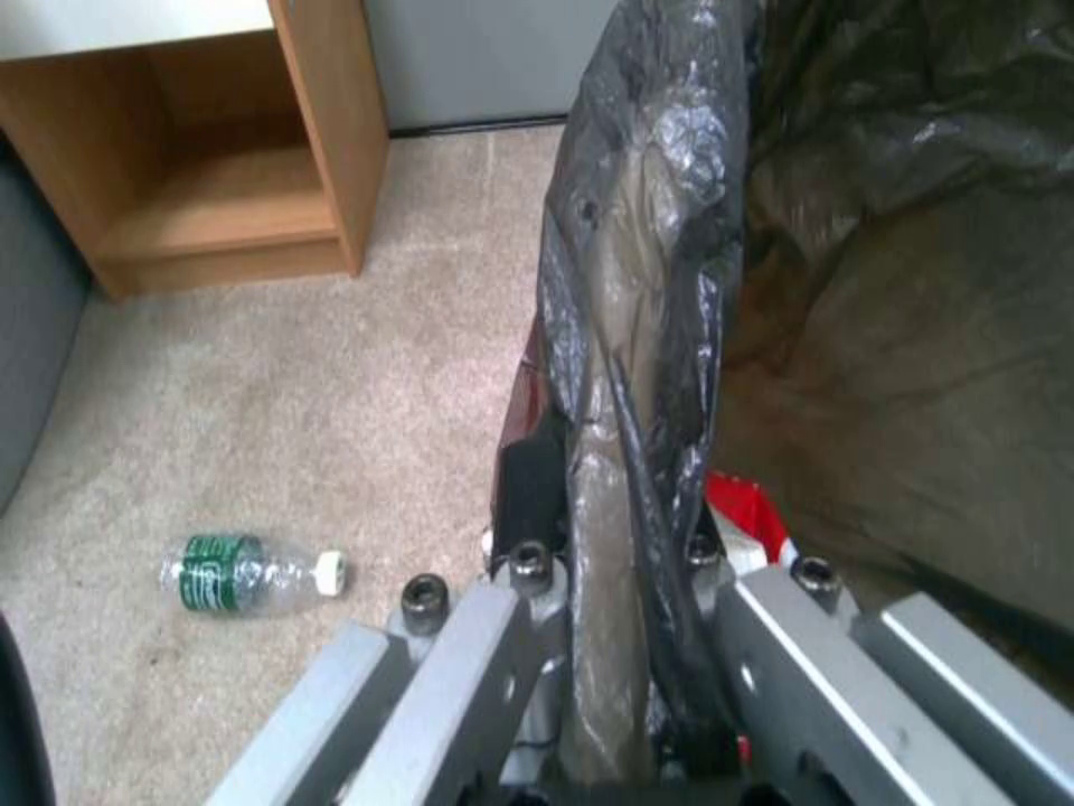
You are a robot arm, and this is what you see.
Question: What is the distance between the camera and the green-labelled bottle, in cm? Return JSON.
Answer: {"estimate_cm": 58.0}

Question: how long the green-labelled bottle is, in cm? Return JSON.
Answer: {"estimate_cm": 20.4}

